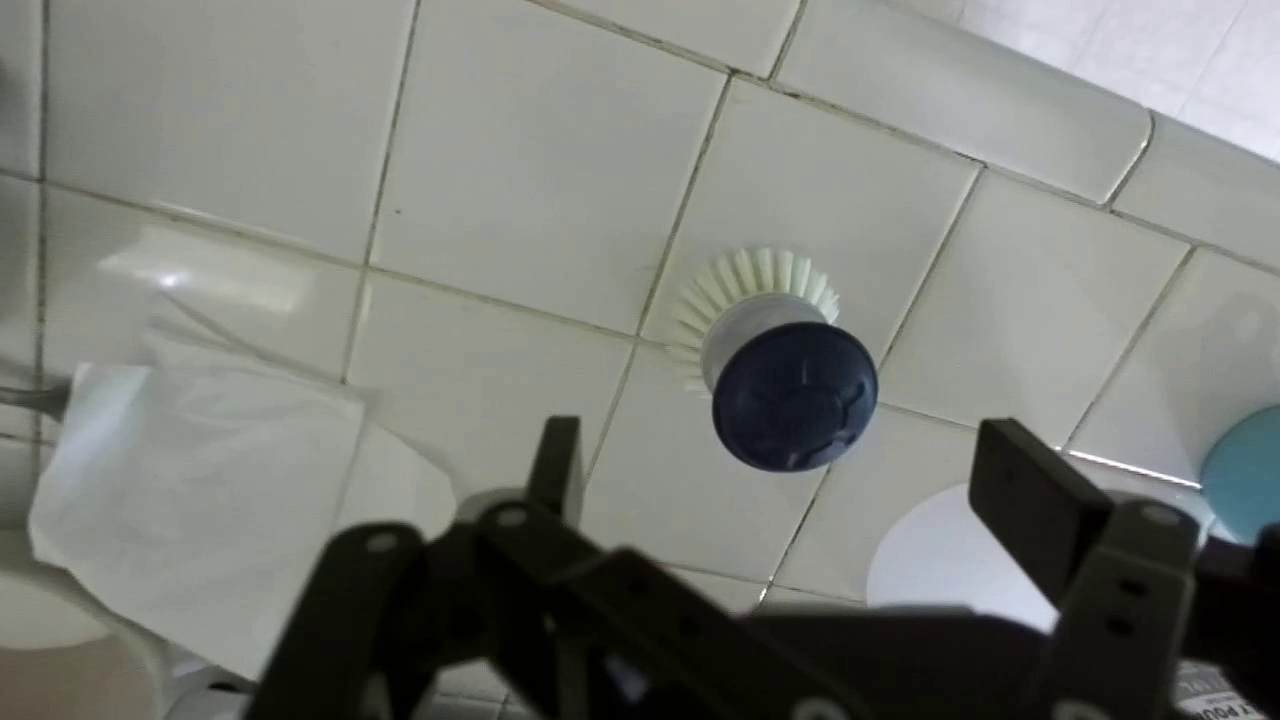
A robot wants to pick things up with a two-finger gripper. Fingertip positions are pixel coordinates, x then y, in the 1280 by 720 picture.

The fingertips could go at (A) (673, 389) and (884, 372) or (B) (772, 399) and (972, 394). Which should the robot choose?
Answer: A

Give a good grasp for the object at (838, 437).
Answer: [[684, 427], [876, 312]]

